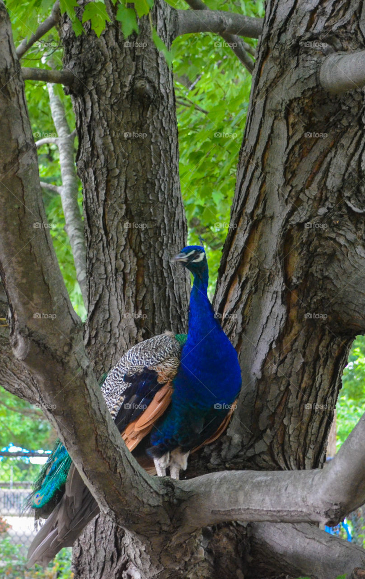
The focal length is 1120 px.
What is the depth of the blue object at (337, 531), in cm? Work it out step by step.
Edges: (324, 530), (350, 530)
Actual size ≈ 23.3 cm
Size in the image = 350 - 324 = 26 px
Distance = focal length · actual size / size in the image = 1120 · 23.3 / 26 = 1003.7 cm
